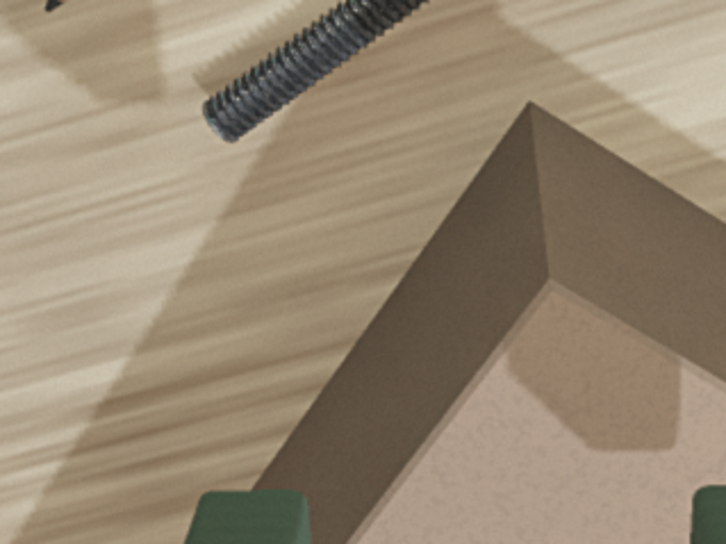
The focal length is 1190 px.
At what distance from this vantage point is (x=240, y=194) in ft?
0.635

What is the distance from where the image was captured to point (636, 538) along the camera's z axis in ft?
0.471

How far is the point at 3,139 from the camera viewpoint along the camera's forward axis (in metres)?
0.193

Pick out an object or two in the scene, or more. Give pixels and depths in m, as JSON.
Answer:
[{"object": "bolt", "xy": [378, 5], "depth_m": 0.167}, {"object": "box", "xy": [588, 454], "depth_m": 0.139}]

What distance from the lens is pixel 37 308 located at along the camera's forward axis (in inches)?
8.14

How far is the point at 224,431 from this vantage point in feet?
0.707
